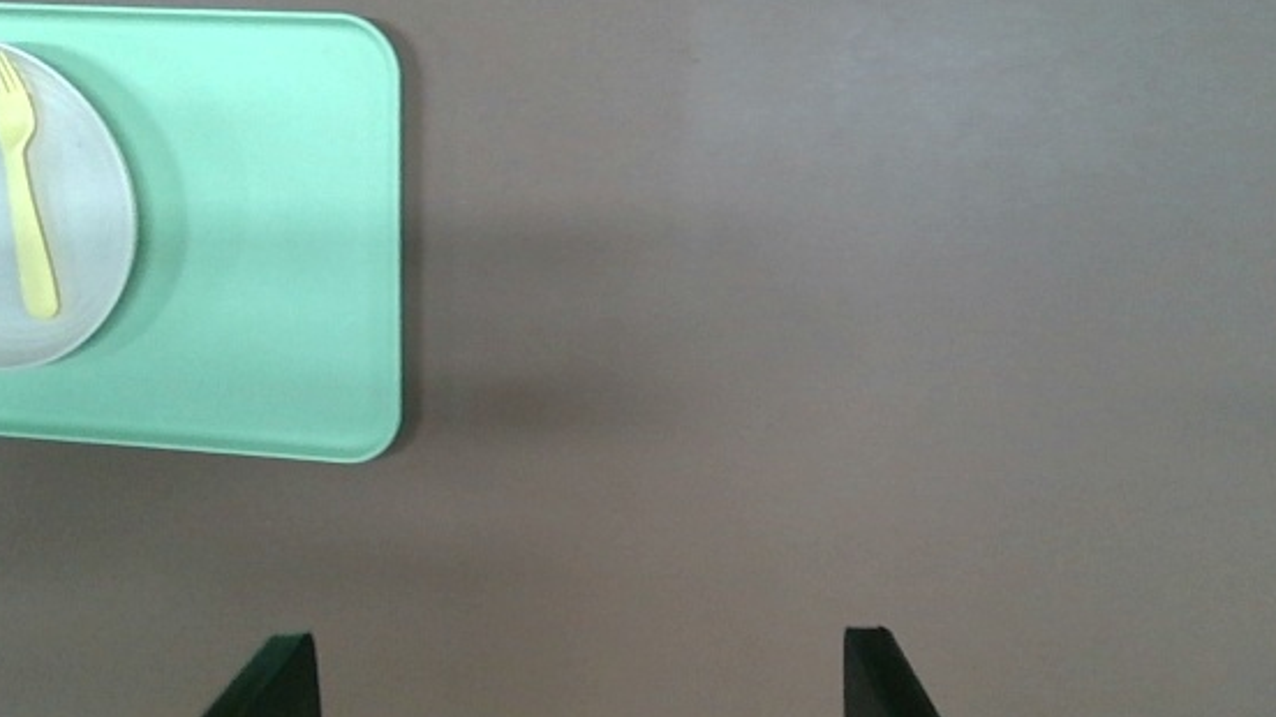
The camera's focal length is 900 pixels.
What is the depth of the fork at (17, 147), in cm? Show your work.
Physical span ≈ 16.0 cm
Edges: (0, 52), (49, 318)
Apparent span = √((49 - 0)² + (318 - 52)²) = 270 px
Distance = focal length · physical span / apparent span = 900 · 16.0 / 270 = 53.3 cm
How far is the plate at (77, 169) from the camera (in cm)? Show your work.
Physical span ≈ 19.5 cm
Edges: (17, 49), (17, 366)
Apparent span = 366 - 49 = 317 px
Distance = focal length · physical span / apparent span = 900 · 19.5 / 317 = 55.4 cm
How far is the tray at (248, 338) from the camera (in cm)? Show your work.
Physical span ≈ 26.9 cm
Edges: (141, 446), (154, 11)
Apparent span = √((154 - 141)² + (446 - 11)²) = 435 px
Distance = focal length · physical span / apparent span = 900 · 26.9 / 435 = 55.7 cm
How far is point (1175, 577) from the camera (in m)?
0.524
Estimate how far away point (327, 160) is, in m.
0.524
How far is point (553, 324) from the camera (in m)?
0.533
